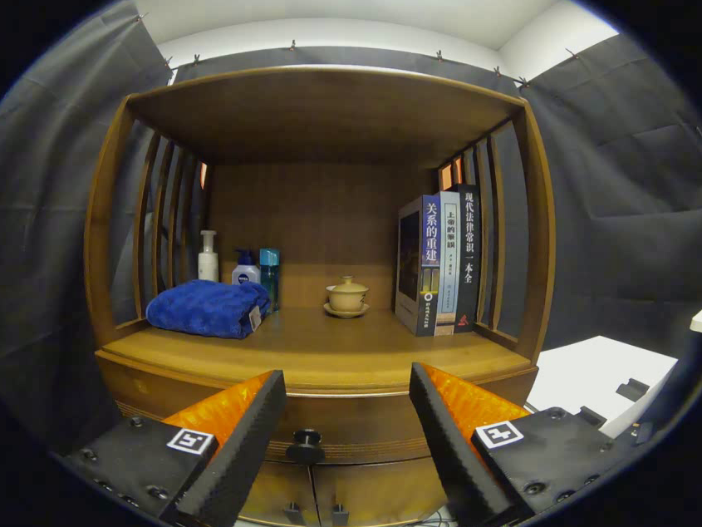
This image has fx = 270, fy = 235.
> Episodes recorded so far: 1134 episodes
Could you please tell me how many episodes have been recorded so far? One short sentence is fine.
So far, 1134 episodes have been recorded.
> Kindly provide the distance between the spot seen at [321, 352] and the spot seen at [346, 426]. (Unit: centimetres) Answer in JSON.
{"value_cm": 12.1}
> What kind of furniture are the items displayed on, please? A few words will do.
A wooden cabinet with an open shelf
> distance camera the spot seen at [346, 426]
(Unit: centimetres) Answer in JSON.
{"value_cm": 23.7}
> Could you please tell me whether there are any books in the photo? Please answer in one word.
Yes
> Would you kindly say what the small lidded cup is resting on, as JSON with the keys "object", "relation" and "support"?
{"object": "lidded cup", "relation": "on", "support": "saucer"}
